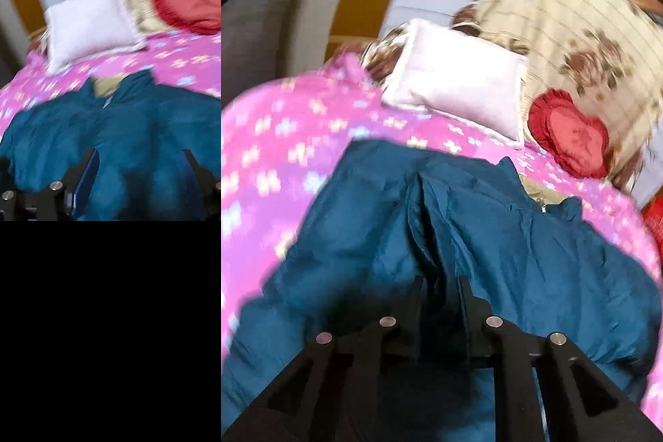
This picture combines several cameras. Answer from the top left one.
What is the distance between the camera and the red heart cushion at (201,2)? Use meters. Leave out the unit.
0.550

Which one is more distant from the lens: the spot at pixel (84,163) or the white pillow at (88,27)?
white pillow at (88,27)

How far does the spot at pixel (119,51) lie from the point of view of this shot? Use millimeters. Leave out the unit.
628

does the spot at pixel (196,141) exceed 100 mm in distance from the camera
Yep

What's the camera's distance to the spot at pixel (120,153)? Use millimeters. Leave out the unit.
246

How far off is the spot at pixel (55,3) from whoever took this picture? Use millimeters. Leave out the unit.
1013

